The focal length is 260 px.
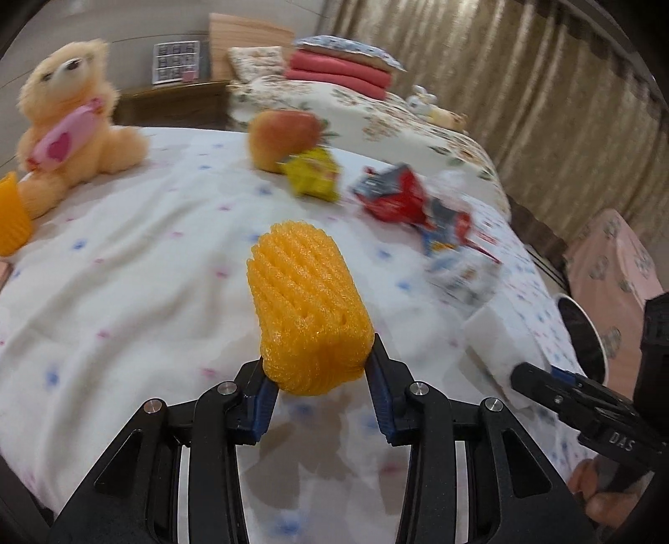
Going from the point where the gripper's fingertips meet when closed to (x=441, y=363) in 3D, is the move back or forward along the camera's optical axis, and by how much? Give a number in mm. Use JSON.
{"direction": "forward", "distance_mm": 28}

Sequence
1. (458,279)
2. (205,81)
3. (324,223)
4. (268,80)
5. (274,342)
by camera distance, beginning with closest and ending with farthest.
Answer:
(274,342) → (458,279) → (324,223) → (205,81) → (268,80)

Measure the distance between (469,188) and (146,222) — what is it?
98.2 centimetres

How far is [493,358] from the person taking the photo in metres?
0.140

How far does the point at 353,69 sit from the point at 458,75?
3.345 feet

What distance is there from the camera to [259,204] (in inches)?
9.28

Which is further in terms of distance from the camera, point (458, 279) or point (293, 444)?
point (458, 279)

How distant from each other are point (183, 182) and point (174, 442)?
25.8 cm

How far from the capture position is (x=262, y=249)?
110 mm

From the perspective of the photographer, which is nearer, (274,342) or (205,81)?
(274,342)

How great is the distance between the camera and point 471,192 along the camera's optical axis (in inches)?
32.03

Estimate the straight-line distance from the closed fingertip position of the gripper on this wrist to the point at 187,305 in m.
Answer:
0.085

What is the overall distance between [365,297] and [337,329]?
4.15 inches

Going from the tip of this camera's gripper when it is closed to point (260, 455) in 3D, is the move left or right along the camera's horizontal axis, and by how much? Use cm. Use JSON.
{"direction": "left", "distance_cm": 2.9}

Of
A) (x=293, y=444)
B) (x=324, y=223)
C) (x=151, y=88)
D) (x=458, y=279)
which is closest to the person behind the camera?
(x=293, y=444)

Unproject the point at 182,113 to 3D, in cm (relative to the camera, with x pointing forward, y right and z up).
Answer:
(87.9, -63.7, 73.5)

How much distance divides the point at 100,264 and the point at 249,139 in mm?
209

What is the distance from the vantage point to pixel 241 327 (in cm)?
14.5

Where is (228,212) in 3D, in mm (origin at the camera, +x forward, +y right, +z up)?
(217, -83, 56)

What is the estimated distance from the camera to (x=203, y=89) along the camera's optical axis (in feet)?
2.879

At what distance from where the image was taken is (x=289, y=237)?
0.364ft

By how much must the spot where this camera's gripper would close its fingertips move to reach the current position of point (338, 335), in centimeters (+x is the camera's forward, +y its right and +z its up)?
(-4.7, 0.6, 1.5)

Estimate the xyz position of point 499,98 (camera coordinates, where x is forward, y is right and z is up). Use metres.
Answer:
(1.227, 1.306, 1.299)

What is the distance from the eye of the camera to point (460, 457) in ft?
0.345

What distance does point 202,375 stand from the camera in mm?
117

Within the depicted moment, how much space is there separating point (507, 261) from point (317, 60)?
4.351 ft
